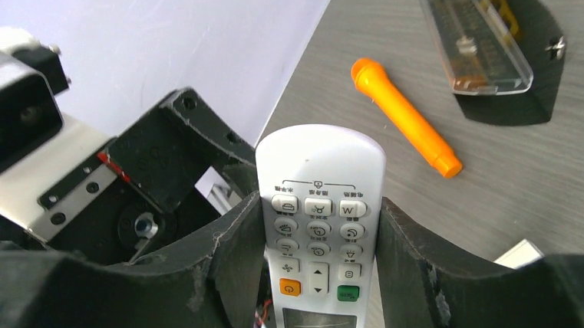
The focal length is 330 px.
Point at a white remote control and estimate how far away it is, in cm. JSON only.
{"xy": [320, 172], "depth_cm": 11.8}
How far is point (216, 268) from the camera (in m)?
0.067
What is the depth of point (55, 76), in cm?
15.1
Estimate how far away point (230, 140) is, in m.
0.205
